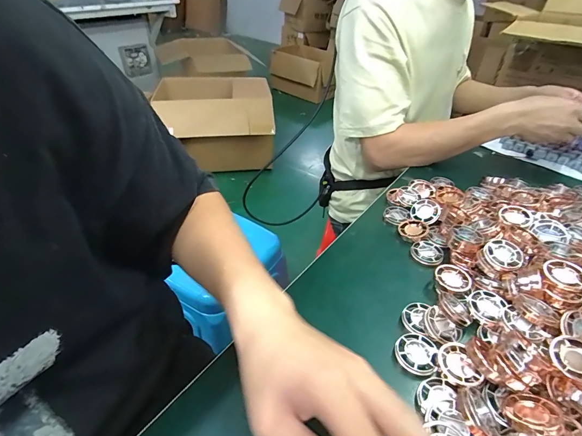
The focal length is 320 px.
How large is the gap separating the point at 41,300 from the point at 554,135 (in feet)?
2.335

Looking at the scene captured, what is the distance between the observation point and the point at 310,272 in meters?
0.382

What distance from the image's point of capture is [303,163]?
219.6 centimetres

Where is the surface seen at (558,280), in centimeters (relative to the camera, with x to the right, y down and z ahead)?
(28.0, 6.5, 33.0)

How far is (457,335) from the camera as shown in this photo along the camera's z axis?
1.032 ft

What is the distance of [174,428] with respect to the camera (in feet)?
0.810

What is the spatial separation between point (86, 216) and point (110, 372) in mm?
140

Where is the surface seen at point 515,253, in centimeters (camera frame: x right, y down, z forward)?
(25.8, 4.1, 36.3)

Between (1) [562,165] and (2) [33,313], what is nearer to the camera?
(2) [33,313]

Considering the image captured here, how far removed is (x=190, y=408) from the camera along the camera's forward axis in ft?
0.844

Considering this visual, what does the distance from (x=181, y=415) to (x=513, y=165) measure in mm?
706

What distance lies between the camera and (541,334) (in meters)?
0.291

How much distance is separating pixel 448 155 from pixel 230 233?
43.4 centimetres

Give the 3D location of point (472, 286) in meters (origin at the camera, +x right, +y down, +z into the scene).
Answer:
(0.204, 0.077, 0.357)

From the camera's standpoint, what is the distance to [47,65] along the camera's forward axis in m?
0.180

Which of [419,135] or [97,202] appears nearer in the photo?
[97,202]

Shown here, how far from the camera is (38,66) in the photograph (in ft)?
0.575

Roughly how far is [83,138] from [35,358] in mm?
150

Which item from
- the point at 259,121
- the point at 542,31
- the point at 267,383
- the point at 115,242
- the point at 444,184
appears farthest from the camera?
the point at 259,121

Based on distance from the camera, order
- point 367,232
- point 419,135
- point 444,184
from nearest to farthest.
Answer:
point 367,232
point 444,184
point 419,135

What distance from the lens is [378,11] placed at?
1.805 feet

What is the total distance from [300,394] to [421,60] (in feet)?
2.084

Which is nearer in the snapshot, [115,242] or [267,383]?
[267,383]
